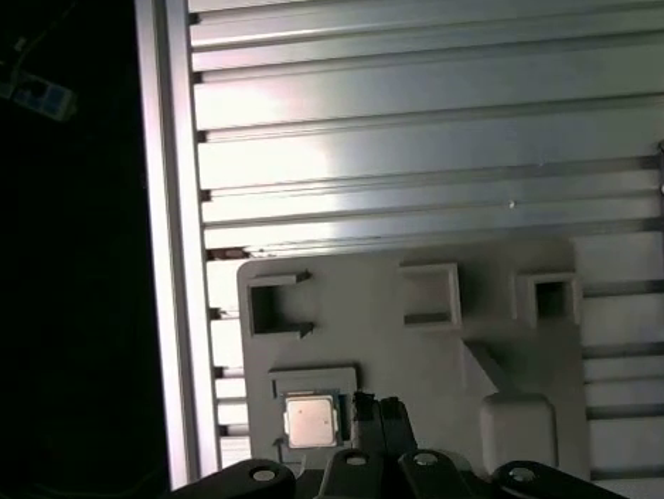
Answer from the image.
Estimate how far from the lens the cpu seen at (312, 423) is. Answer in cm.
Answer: 35.6
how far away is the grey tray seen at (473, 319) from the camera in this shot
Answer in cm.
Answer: 35.6
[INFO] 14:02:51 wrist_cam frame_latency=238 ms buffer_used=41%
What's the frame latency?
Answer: 238 ms
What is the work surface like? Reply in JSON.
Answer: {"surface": "ribbed metal", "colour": "silver"}
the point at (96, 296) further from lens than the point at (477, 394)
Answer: Yes
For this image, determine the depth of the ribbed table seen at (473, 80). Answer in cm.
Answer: 35.7
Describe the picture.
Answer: A robot gripper reaches over a grey moulded fixture holding a square computer chip, on a slotted metal surface with a dark area to the left.
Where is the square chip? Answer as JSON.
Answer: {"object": "square chip", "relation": "on", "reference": "grey fixture"}
